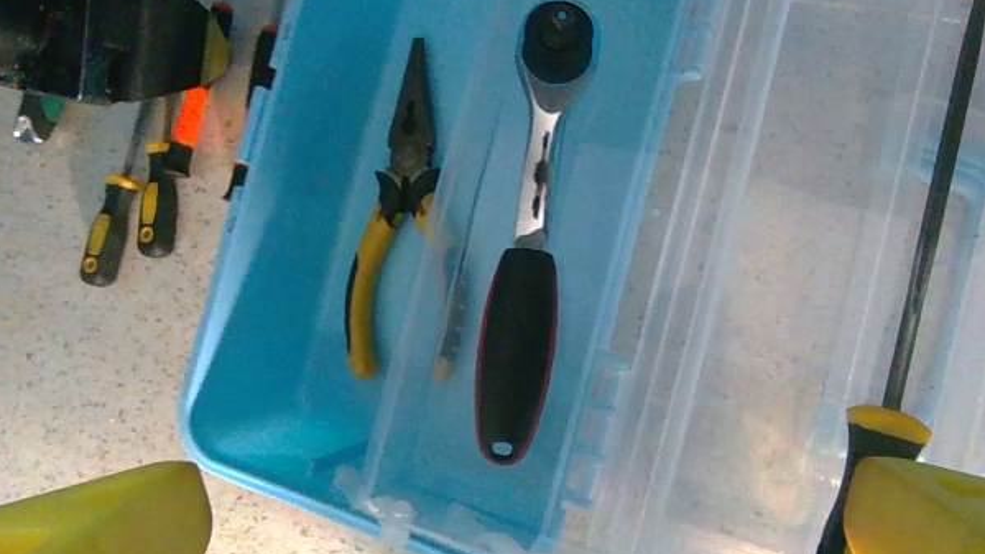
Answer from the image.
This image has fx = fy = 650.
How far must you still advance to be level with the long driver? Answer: 0.081 m.
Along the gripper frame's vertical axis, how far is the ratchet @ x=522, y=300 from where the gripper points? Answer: 0.030 m down.
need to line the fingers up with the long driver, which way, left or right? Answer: Right.
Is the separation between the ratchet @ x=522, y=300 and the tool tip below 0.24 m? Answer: Yes.
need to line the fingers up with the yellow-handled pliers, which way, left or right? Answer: Left.
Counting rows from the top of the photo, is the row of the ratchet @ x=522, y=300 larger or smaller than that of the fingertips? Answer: Smaller.
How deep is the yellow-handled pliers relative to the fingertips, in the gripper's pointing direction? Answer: 0.205 m.
